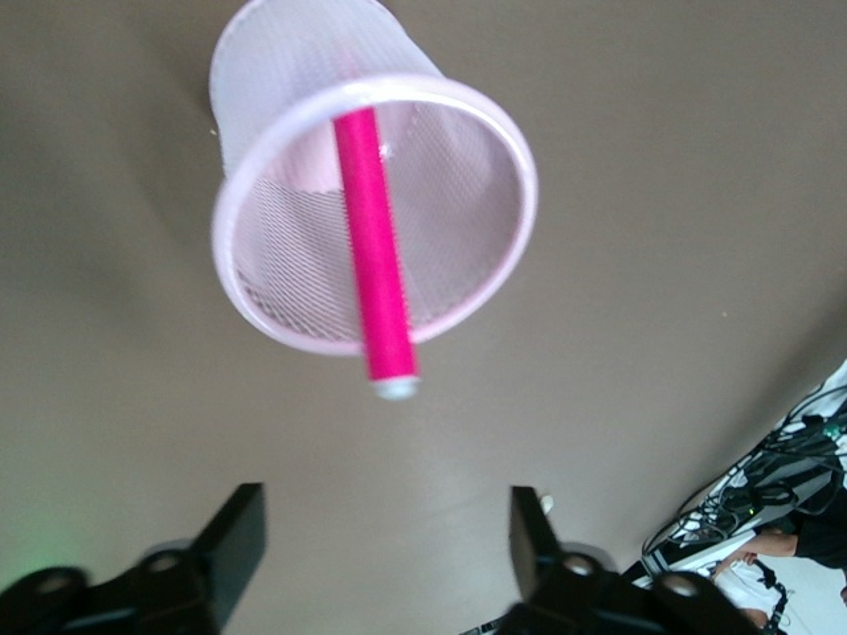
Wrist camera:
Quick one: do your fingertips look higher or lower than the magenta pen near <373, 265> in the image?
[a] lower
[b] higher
[a]
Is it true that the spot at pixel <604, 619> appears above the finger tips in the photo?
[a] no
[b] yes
[a]
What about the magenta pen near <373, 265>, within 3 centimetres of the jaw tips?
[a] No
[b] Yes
[a]
